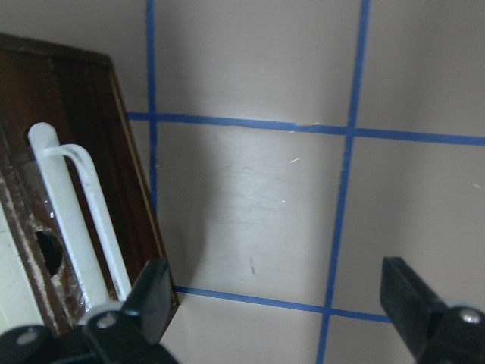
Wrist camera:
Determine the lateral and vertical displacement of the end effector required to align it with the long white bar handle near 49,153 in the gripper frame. Left by 17.6 cm and up by 3.3 cm.
